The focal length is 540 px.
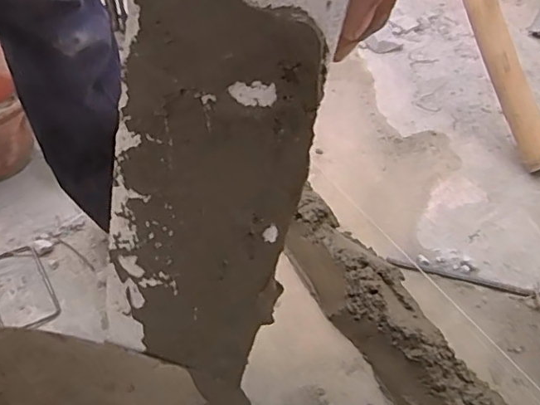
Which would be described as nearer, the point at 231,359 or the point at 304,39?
the point at 304,39

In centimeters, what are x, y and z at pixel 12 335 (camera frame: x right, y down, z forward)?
(-12.8, 6.6, 27.2)

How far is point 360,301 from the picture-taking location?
2.436 ft

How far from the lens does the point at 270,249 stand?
0.233 meters

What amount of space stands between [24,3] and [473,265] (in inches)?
27.88

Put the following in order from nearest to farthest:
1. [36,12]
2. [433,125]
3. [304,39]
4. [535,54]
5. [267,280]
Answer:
[304,39] < [267,280] < [36,12] < [433,125] < [535,54]

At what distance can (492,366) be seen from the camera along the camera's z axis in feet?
2.403

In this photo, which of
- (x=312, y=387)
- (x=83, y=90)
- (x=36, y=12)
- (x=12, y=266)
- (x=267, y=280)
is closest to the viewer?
(x=267, y=280)

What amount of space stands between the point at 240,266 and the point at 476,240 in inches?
29.23

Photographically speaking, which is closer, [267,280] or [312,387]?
[267,280]

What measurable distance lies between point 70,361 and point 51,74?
1.315ft

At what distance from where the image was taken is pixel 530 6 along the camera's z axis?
4.770ft

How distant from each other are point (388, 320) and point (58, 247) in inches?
20.20

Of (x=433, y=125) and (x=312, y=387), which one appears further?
(x=433, y=125)

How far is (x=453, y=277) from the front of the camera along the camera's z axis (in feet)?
2.730

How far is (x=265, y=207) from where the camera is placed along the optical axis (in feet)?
0.725

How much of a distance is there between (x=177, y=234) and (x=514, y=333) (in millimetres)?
686

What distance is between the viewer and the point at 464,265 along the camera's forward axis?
0.843 m

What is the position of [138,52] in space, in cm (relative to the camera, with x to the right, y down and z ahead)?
(-4.7, -5.4, 19.4)

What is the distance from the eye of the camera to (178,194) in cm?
22.5

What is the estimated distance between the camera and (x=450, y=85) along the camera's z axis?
3.945 feet

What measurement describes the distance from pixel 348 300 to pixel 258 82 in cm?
59.9

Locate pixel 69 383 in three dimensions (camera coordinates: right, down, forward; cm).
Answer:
(-10.2, 9.2, 27.7)
